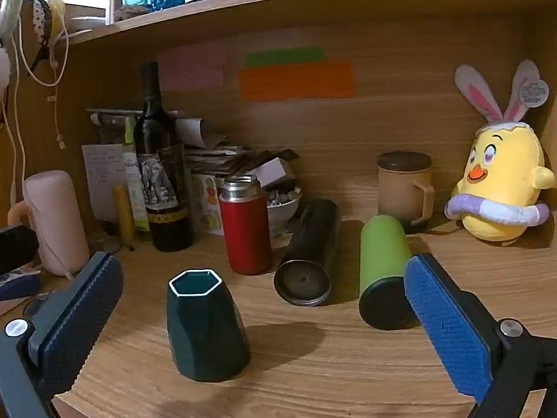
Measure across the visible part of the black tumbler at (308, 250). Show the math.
True span ≈ 5.8 cm
Opposite edges: (288, 247), (336, 256)
Span in pixels = √((336 - 288)² + (256 - 247)²) = 49 px
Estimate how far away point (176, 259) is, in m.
0.490
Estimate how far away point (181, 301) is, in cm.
24.7
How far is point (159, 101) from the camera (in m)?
0.490
